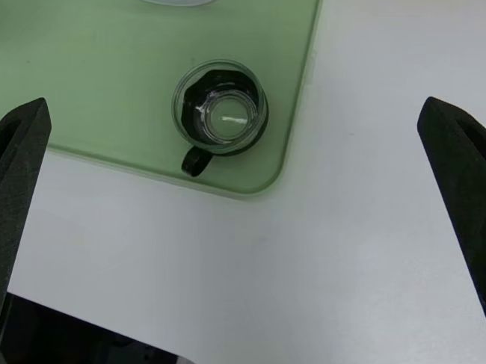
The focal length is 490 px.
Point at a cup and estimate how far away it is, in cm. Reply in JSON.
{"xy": [221, 111], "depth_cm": 44.0}
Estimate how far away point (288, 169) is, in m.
0.416
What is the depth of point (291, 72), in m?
0.431
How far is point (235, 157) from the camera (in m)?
0.430
